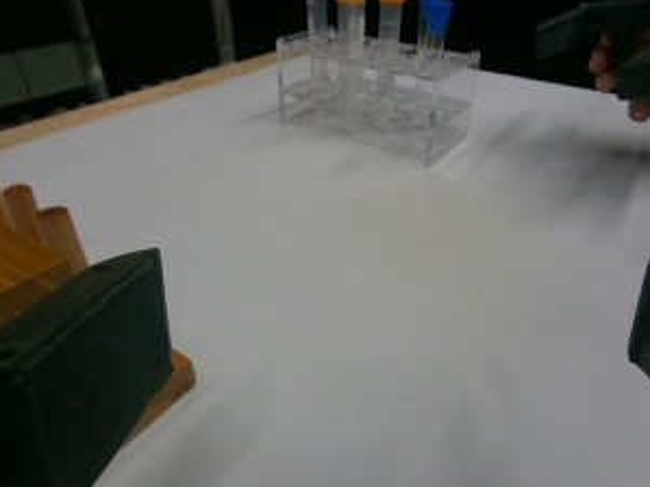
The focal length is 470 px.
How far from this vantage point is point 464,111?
0.413m

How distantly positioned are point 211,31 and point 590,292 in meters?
2.745

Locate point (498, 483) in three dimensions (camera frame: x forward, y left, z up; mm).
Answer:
(164, -63, -86)

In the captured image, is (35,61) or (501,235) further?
(35,61)

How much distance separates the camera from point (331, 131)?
43.4cm

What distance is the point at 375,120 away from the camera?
40.3cm

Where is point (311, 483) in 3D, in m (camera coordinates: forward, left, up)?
(0.166, 0.004, -0.085)

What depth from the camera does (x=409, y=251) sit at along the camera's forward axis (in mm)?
282

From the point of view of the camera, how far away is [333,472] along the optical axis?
16.9cm

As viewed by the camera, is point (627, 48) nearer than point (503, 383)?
No

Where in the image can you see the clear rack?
(383, 88)

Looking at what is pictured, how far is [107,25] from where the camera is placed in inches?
85.54

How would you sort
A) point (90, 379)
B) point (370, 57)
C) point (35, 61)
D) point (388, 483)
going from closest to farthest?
point (90, 379), point (388, 483), point (370, 57), point (35, 61)

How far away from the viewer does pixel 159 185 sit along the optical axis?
0.351 m

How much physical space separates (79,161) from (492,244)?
0.319 metres

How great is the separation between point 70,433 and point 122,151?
37.6 centimetres

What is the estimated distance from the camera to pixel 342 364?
211 millimetres

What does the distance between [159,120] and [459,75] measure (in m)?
0.278
